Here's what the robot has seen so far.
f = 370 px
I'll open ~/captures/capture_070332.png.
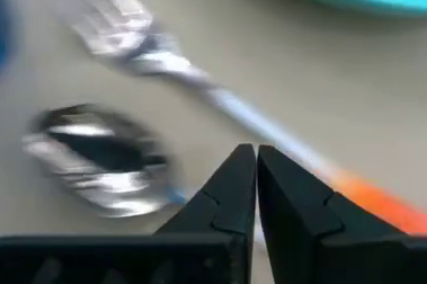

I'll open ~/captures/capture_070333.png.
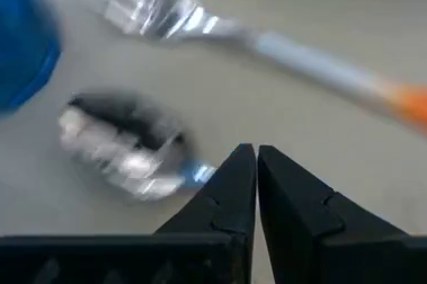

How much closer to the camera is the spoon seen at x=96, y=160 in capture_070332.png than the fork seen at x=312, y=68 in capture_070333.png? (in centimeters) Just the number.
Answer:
2.3
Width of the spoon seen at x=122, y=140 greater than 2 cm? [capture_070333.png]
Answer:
yes
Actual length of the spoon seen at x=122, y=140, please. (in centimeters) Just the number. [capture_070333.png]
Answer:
5.9
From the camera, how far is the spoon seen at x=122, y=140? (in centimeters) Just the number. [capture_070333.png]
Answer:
13.7
